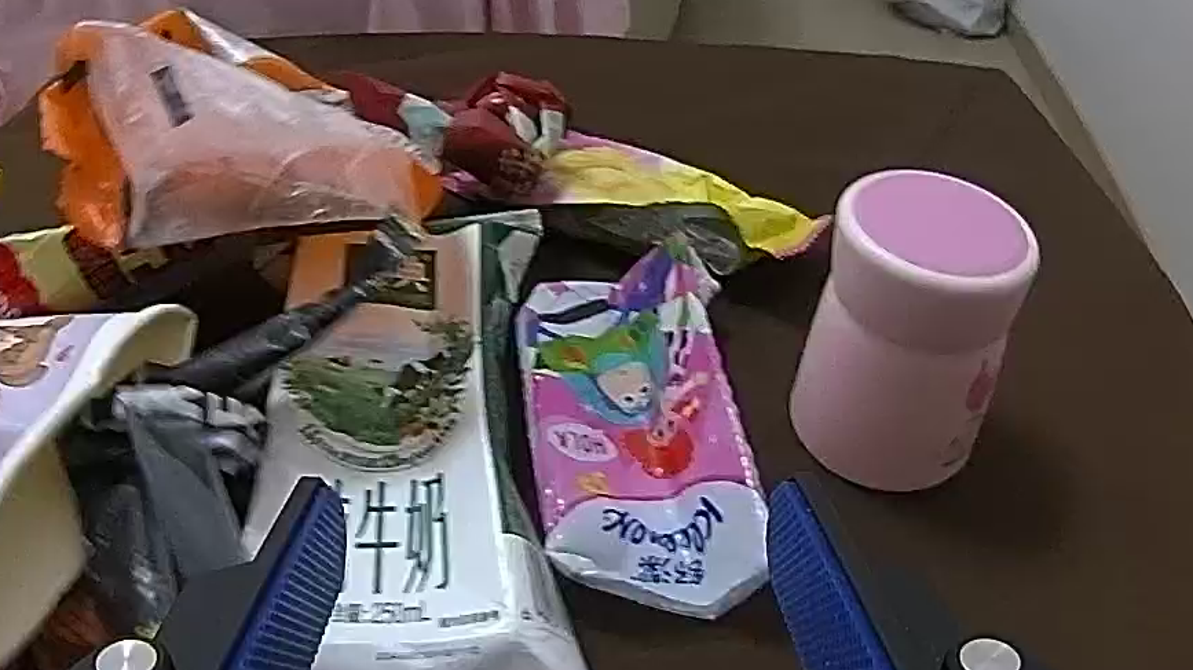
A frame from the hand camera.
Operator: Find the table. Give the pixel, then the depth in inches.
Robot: (1105,596), 6.6 in
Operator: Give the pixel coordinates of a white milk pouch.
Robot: (417,513)
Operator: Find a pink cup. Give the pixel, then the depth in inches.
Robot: (912,335), 6.8 in
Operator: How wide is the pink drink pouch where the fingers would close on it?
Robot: 2.0 in
